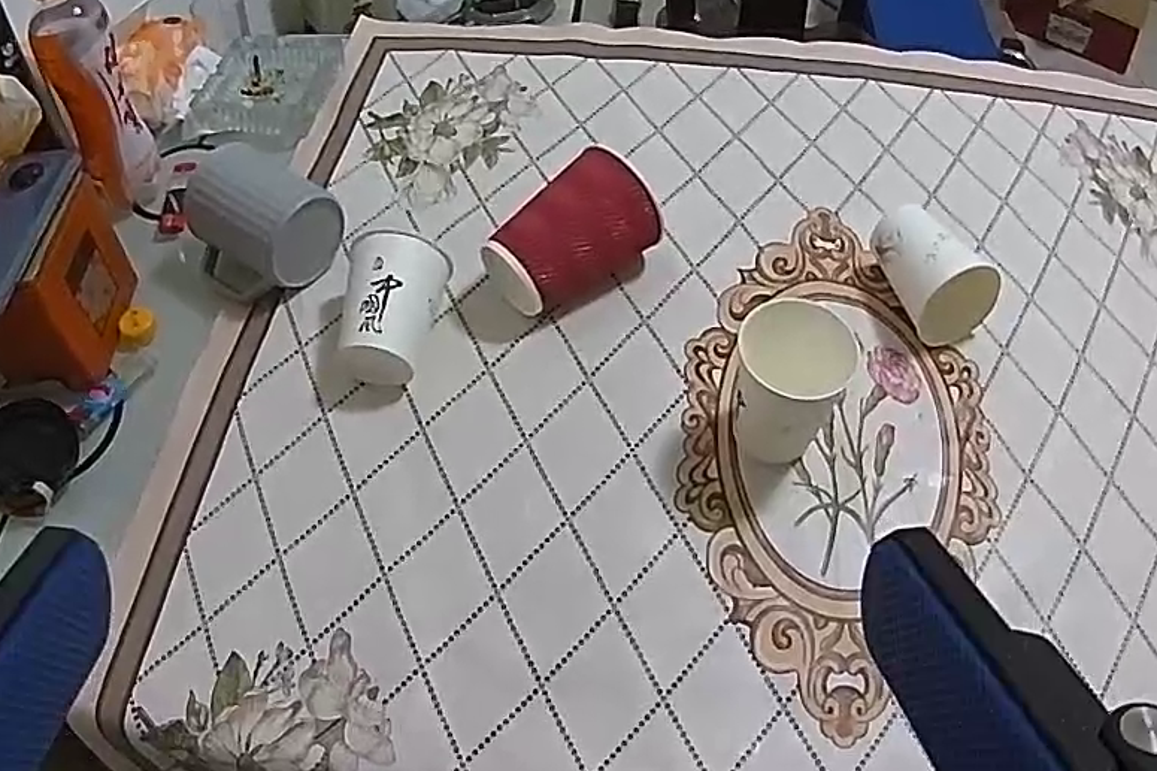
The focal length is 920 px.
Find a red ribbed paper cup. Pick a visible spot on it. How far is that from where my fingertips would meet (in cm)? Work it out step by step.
Where the fingertips would meet: at (479, 505), depth ≈ 13.1 cm
Red ribbed paper cup: at (572, 232), depth ≈ 64.5 cm
Ahead = object depth − fingertip depth = 64.5 − 13.1 = 51.4 cm
Right of the fingertips ≈ 6.4 cm
Down from the fingertips ≈ -5.8 cm
Straight-line distance = √(ahead² + right² + down²) = √(51.4² + 6.4² + (-5.8)²) = 52.1 cm
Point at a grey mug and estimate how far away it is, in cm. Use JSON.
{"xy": [266, 221], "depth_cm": 66.5}
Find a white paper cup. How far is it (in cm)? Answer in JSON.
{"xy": [933, 269], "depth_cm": 59.5}
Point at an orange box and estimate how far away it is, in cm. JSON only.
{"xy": [50, 292], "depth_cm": 59.8}
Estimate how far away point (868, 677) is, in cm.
46.8
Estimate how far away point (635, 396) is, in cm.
62.5
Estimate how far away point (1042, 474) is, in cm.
54.3
